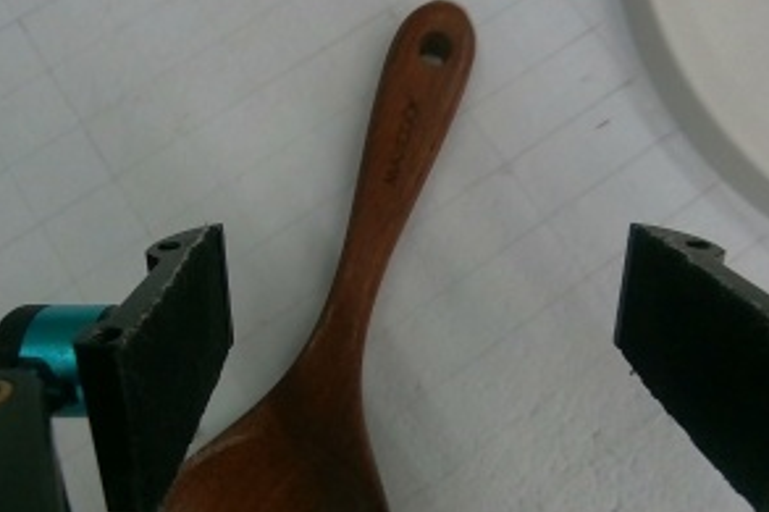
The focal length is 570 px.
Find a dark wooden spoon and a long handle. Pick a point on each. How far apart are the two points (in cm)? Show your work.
Dark wooden spoon: at (276, 492), depth ≈ 14.0 cm
Long handle: at (429, 61), depth ≈ 16.7 cm
Offset in the image plane ≈ 12.1 cm
Depth offset = 16.7 - 14.0 = 2.7 cm
Straight-line distance = √(offset in the image plane² + depth offset²) = √(12.1² + 2.7²) = 12.4 cm
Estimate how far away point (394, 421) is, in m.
0.151
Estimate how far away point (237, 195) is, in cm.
16.1
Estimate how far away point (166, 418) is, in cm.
7.4
